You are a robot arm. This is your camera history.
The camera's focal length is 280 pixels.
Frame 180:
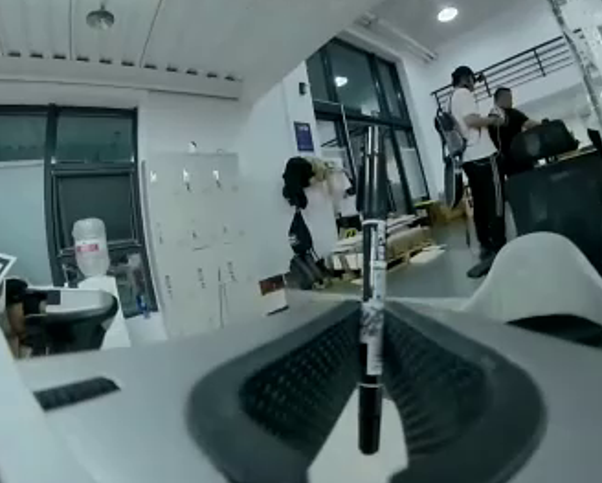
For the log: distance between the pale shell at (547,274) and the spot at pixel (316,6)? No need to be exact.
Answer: Roughly 8 feet.
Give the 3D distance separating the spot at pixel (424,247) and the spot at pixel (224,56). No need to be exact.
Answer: Roughly 10 feet.
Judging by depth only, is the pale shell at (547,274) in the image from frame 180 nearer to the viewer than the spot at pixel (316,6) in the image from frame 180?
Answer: Yep.
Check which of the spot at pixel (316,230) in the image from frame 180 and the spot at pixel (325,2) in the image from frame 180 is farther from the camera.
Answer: The spot at pixel (316,230) in the image from frame 180.
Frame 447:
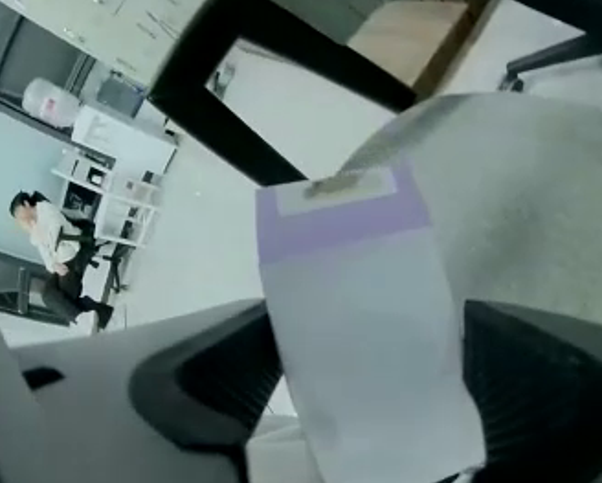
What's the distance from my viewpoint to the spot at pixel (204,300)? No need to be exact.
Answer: Roughly 5 feet.
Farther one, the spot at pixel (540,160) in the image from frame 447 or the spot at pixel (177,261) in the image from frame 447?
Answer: The spot at pixel (177,261) in the image from frame 447.
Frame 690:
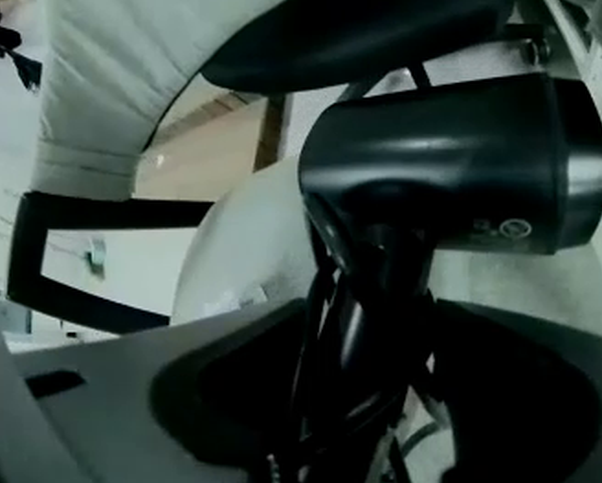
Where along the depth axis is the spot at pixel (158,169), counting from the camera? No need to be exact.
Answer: Roughly 4 feet.
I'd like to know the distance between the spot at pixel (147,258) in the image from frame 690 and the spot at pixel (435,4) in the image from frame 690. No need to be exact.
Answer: Roughly 5 feet.
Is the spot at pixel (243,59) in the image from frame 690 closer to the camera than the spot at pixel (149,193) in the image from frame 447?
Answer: Yep.
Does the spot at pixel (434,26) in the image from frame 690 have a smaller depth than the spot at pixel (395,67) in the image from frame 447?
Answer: Yep.
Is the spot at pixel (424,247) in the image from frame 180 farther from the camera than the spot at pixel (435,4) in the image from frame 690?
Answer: Yep.
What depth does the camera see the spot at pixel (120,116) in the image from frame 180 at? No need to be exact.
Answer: Roughly 9 feet.
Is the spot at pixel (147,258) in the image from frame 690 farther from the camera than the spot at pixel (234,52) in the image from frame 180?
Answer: Nope.
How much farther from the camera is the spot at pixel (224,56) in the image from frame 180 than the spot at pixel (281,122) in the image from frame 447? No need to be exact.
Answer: 4 feet.
